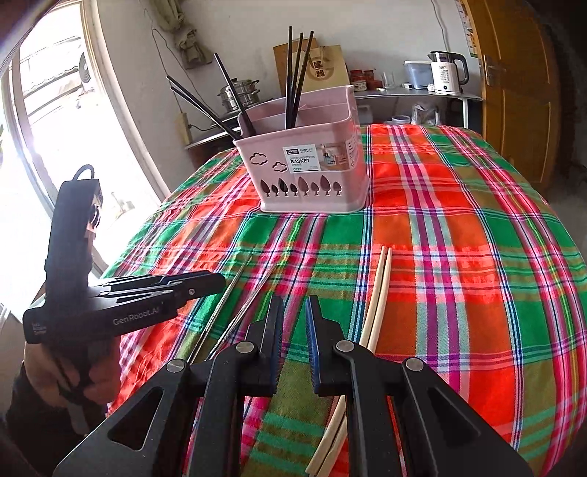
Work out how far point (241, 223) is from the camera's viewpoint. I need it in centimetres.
30.1 centimetres
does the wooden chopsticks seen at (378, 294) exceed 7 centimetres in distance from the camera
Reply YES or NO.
YES
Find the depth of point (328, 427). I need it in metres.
0.107 metres
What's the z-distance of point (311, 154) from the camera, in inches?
9.0 inches
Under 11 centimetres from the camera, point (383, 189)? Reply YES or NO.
NO
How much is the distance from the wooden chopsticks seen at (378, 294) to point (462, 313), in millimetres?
74 millimetres
